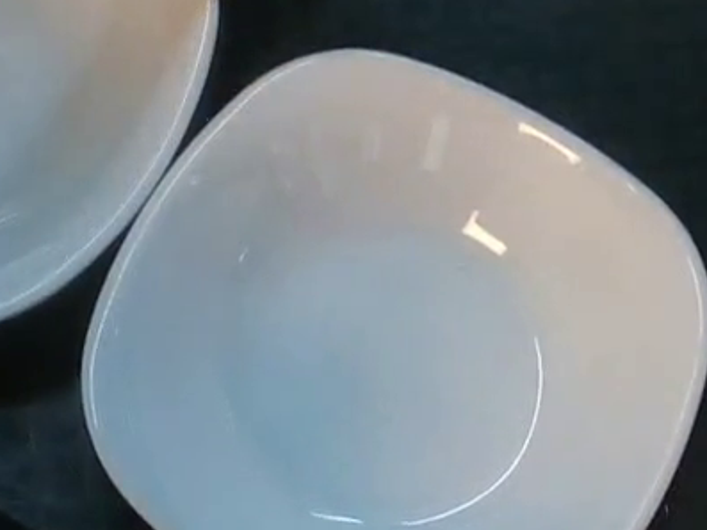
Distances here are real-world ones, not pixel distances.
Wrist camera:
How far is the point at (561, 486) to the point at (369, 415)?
around 0.046 metres

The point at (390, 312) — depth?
around 0.370 metres

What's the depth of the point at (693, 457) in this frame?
around 0.370 metres

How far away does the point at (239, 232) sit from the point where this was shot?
around 0.361 metres

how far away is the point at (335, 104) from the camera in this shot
around 0.365 metres

